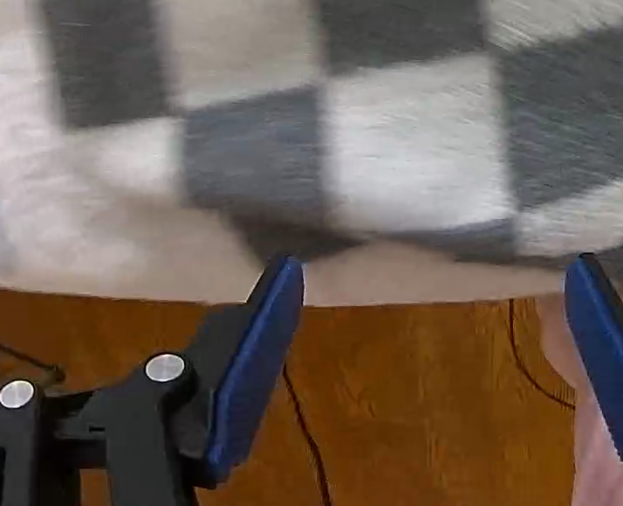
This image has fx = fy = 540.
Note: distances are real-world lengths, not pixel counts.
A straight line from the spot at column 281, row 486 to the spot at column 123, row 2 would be 112.8 centimeters long.
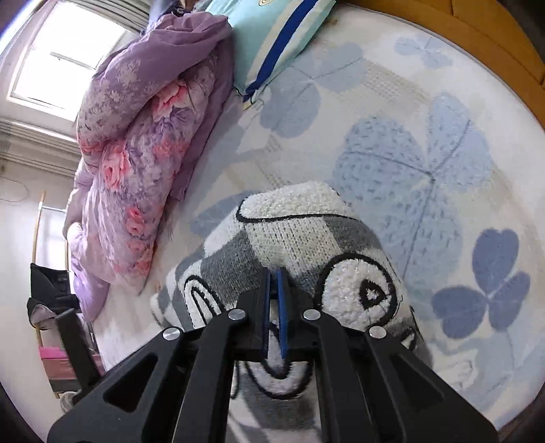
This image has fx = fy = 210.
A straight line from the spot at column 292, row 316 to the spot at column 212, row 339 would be 3.2 centimeters long.
